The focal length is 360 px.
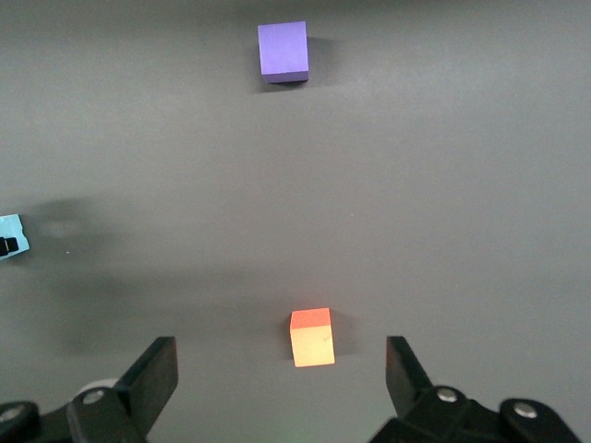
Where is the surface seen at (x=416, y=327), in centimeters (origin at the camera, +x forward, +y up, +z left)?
(58.5, -17.1, -19.5)

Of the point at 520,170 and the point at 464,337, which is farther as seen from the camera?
the point at 464,337

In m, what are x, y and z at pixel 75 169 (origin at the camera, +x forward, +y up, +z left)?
(0.553, 0.084, 0.347)

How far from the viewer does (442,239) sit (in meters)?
0.555

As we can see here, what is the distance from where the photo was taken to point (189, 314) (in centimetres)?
59.4

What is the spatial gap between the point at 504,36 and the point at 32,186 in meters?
0.742

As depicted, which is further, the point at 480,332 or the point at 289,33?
the point at 480,332

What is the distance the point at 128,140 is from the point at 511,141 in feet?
1.879

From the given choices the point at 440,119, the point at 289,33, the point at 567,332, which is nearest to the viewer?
the point at 289,33

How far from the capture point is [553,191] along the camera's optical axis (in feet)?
1.754

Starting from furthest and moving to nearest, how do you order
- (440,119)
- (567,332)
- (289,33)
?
1. (567,332)
2. (440,119)
3. (289,33)

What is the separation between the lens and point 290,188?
1.798 feet

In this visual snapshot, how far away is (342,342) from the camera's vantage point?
59.5cm

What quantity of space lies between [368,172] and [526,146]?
235 millimetres

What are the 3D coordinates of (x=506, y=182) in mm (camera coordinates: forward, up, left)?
(534, 61, -314)

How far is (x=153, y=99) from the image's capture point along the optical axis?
1.734 ft

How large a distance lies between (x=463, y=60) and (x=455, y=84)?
0.110ft

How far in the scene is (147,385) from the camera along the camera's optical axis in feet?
0.410

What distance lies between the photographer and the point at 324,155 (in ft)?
1.761

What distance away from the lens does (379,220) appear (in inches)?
21.75

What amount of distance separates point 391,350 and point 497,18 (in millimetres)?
544

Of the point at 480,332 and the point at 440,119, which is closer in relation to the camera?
the point at 440,119

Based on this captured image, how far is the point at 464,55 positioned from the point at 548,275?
36.4cm
